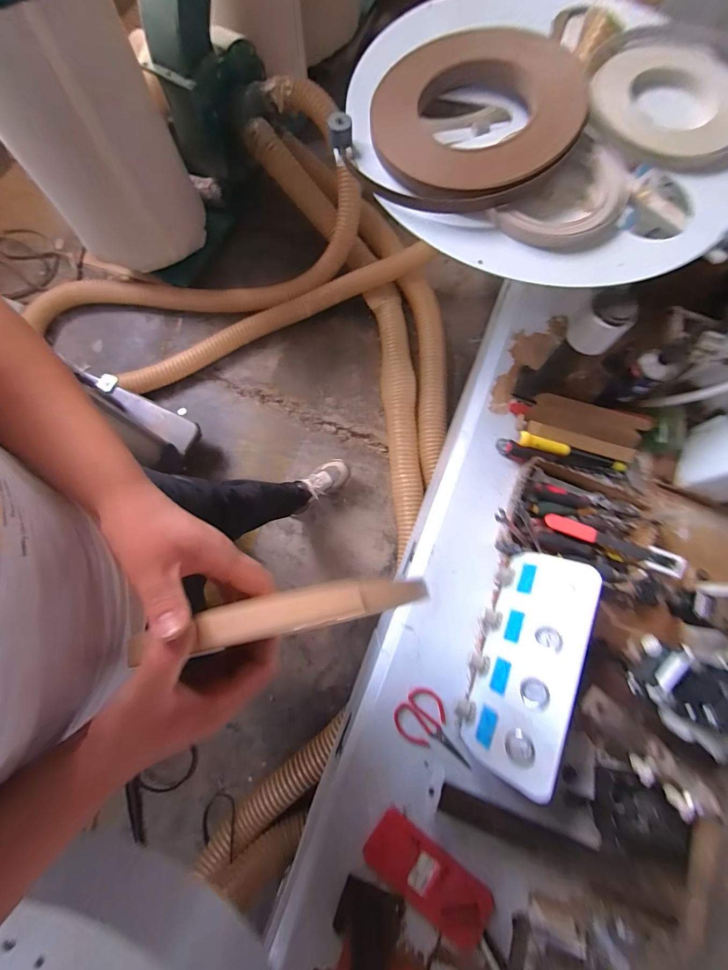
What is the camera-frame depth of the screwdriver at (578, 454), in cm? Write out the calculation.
Edge pixels: (518, 437), (625, 472)
Physical size across the line of sight ~ 25.1 cm
Apparent size = sqrt((625 - 518)**2 + (472 - 437)**2) = 113 px
Focal length ~ 380 px
Distance = focal length * physical size / apparent size = 380 * 25.1 / 113 = 84.4 cm
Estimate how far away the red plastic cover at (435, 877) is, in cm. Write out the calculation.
Edge pixels: (372, 830), (485, 929)
Physical size across the line of sight ~ 28.4 cm
Apparent size = sqrt((485 - 372)**2 + (929 - 830)**2) = 150 px
Distance = focal length * physical size / apparent size = 380 * 28.4 / 150 = 71.9 cm
